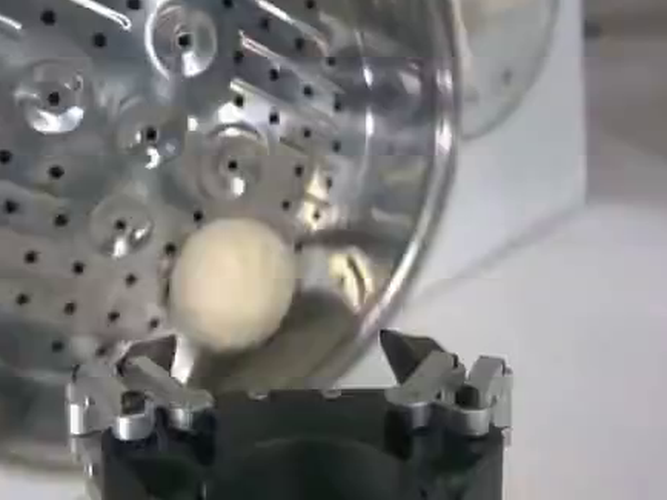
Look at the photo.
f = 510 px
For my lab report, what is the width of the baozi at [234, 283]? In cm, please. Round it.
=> 7 cm
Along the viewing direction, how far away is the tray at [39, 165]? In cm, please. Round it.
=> 25 cm
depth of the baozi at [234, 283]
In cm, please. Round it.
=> 27 cm
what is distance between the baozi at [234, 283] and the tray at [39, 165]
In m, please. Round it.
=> 0.11 m
